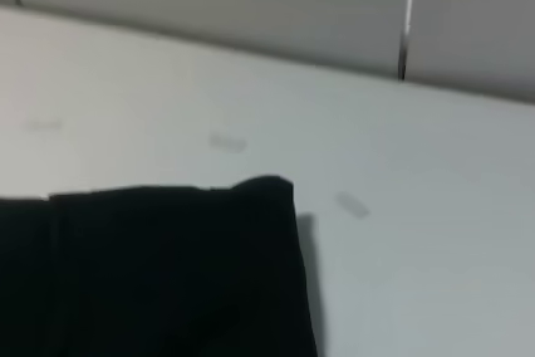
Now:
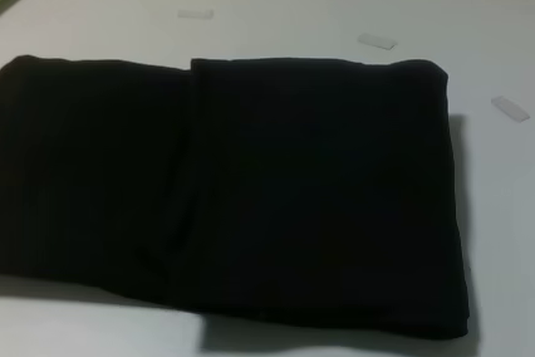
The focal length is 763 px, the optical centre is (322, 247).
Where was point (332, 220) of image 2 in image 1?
[199, 351]
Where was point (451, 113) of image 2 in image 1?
[299, 216]
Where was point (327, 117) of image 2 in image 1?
[185, 247]
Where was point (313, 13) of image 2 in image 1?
[164, 113]
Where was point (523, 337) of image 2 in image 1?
out of view
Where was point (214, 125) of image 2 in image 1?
[78, 264]
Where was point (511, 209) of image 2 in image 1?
[360, 306]
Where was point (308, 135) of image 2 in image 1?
[169, 267]
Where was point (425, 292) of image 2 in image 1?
out of view
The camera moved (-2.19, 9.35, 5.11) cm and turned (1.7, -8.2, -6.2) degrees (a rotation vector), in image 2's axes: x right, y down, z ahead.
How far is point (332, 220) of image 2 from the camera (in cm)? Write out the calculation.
Match in image 1: (199, 351)
Lens distortion: small
With the camera's turn undone = (199, 351) rotated by (-1.7, 8.2, 6.2) degrees = (297, 365)
Shift in y = 365 - 220 = 145 px
Pixels from centre = 365 - 247 = 118 px
Depth = (focal length * move down - pixels from centre * move ahead) / shift = (763 * 9.35 - 118 * 5.11) / 145 = (7134.05 - 602.98) / 145 = 6531.07 / 145 = 45.0 cm
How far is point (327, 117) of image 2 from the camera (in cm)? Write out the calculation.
Match in image 1: (185, 247)
Lens distortion: small
With the camera's turn undone = (185, 247) rotated by (-1.7, 8.2, 6.2) degrees = (295, 261)
Shift in y = 261 - 117 = 144 px
Pixels from centre = 261 - 247 = 14 px
Depth = (focal length * move down - pixels from centre * move ahead) / shift = (763 * 9.35 - 14 * 5.11) / 144 = (7134.05 - 71.54) / 144 = 7062.51 / 144 = 49.0 cm
